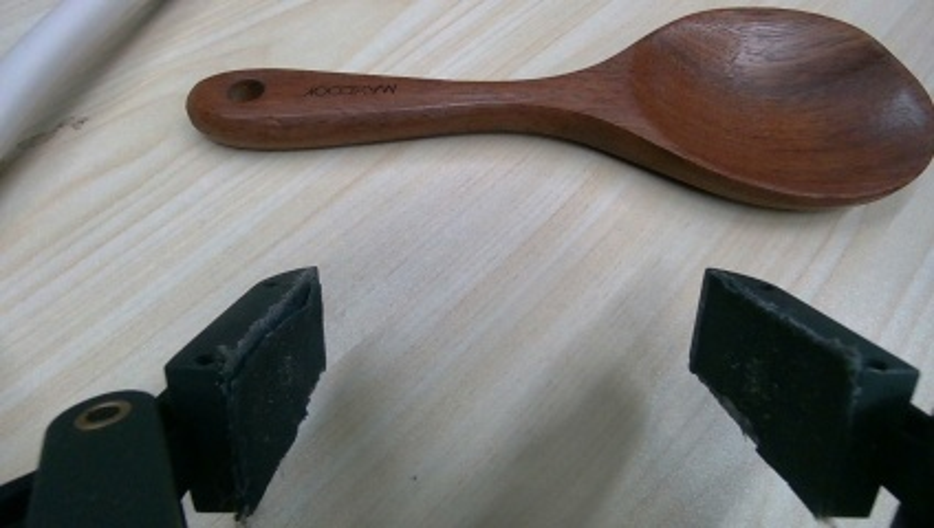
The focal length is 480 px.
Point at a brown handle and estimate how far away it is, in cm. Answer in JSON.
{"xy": [258, 108], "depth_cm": 13.3}
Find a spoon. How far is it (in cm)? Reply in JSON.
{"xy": [756, 102], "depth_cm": 15.3}
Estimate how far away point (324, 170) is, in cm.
14.0
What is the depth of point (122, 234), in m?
0.13
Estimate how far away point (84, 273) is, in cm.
12.3
